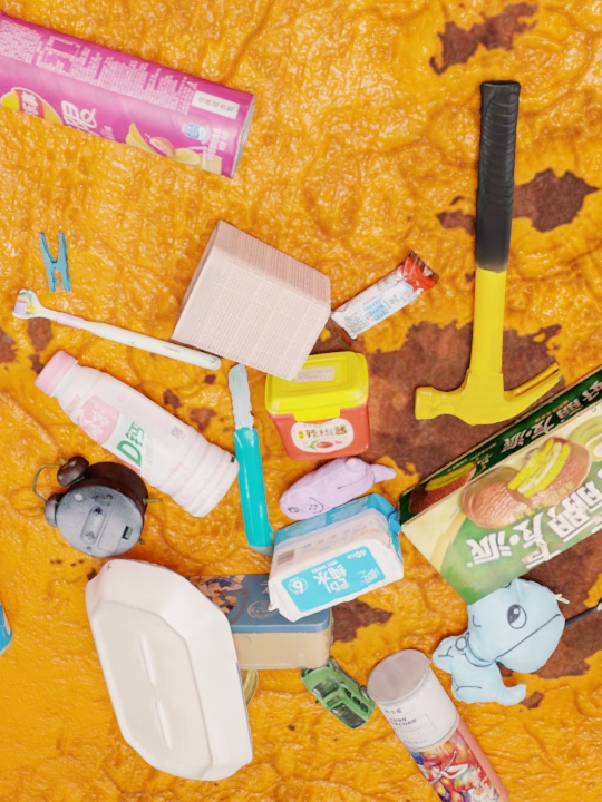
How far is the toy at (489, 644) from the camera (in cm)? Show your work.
Edges: (538, 582), (462, 700)
True span ≈ 14.2 cm
Apparent span = √((538 − 462)² + (700 − 582)²) = 140 px
Focal length ≈ 1020 px
Depth = focal length × true span / apparent span = 1020 × 14.2 / 140 = 103.5 cm
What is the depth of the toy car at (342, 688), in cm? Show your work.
Edges: (306, 668), (364, 724)
True span ≈ 8.5 cm
Apparent span = √((364 − 306)² + (724 − 668)²) = 81 px
Depth = focal length × true span / apparent span = 1020 × 8.5 / 81 = 107.0 cm
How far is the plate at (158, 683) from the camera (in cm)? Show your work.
Edges: (143, 561), (201, 780)
True span ≈ 21.8 cm
Apparent span = √((201 − 143)² + (780 − 561)²) = 227 px
Depth = focal length × true span / apparent span = 1020 × 21.8 / 227 = 98.0 cm
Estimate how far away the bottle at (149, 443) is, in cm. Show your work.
Edges: (44, 365), (225, 494)
True span ≈ 20.3 cm
Apparent span = √((225 − 44)² + (494 − 365)²) = 222 px
Depth = focal length × true span / apparent span = 1020 × 20.3 / 222 = 93.3 cm
